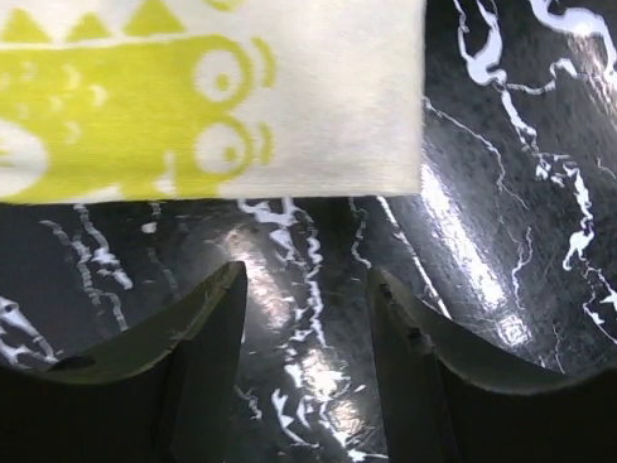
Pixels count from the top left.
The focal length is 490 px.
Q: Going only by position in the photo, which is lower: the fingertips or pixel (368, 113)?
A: the fingertips
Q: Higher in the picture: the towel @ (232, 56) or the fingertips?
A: the towel @ (232, 56)
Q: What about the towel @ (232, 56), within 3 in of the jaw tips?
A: no
